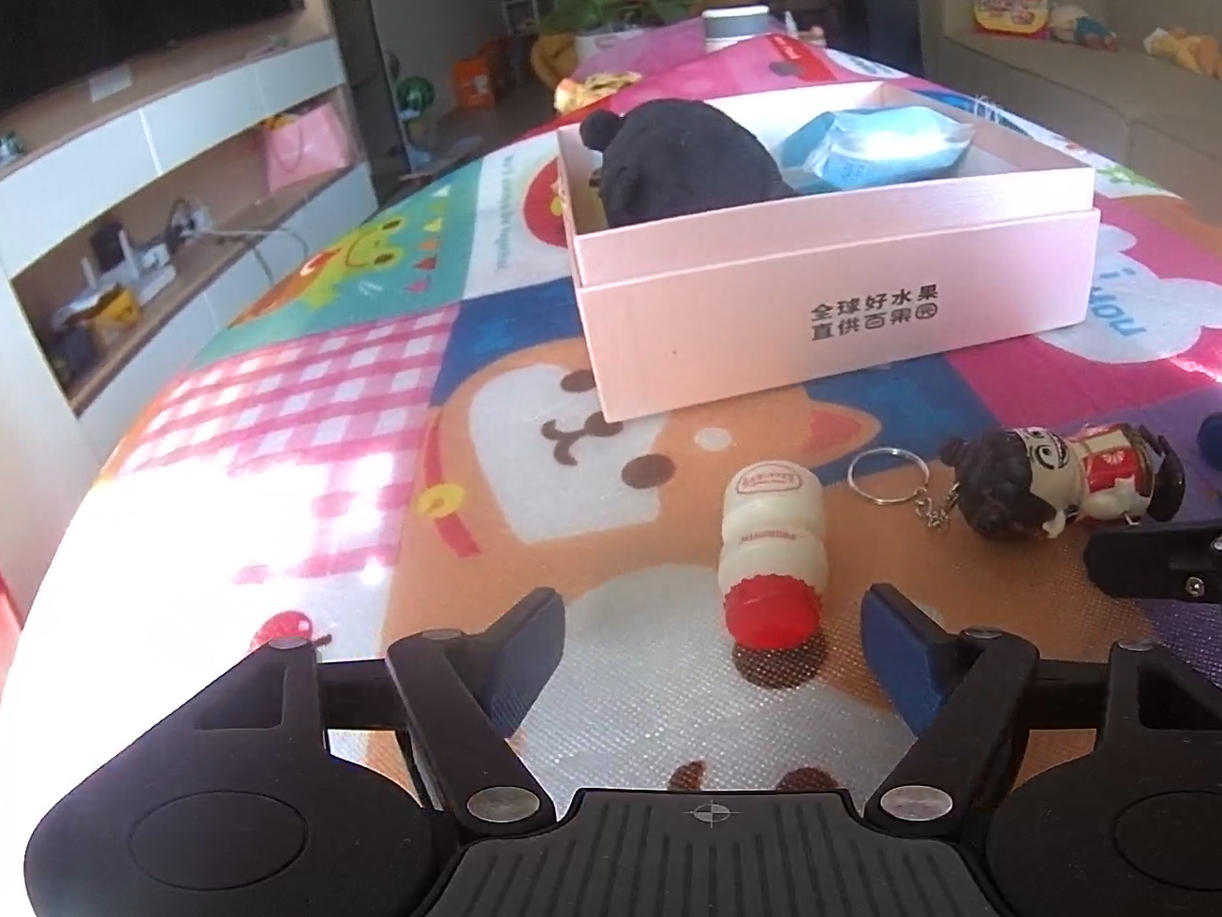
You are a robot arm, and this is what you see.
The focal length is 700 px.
[request] If this photo were flipped vertically, top to bottom, would the yellow toy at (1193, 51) be on the left or right side of the red cap at (772, 609)?
[reply] Right.
[request] To wedge a folded napkin into the gap between the yellow toy and the red cap at (772, 609), which side of the red cap at (772, 609) should it go against, from the camera's view: right or left?
[reply] Right.
[request] Suppose a cable pulls the black plush and the yellow toy toward the lens at the same speed. Does the black plush arrive first?
[reply] Yes.
